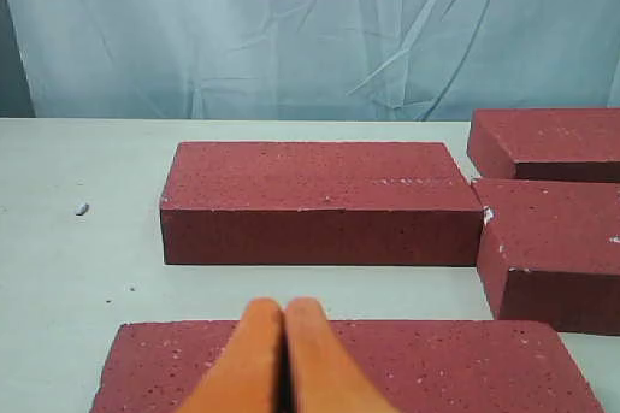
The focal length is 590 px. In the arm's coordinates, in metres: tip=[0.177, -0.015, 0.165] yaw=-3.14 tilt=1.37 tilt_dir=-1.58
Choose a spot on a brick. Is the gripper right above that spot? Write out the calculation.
Brick: pixel (470, 408)
Where the gripper would land: below the image
Gap right in the image ≈ 0.095 m
Gap up in the image ≈ 0.097 m
Image right, in the arm's axes = (cos(yaw), sin(yaw)) = (cos(-3.14), sin(-3.14)) = (-1.000, -0.002)
Image up, in the arm's axes = (-sin(yaw), cos(yaw)) = (0.002, -1.000)
Move = gap right · image right + gap up · image up = 0.095 · (-1.000, -0.002) + 0.097 · (0.002, -1.000) = (-0.095, -0.097) m
New position = tip + move = (0.177, -0.015) + (-0.095, -0.097) = (0.082, -0.112) m
Length of the move = √((-0.095)² + (-0.097)²) = 0.136 m
Lined up (within 0.02 m)? 0.136 ≥ 0.02, so no
